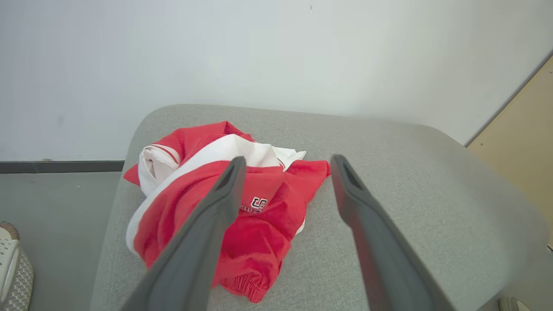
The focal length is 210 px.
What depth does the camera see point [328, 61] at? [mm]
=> 568
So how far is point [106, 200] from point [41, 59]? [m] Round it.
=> 0.35
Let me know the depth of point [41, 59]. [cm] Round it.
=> 43
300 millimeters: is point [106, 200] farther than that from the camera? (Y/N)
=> Y
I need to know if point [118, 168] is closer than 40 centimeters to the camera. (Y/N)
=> N
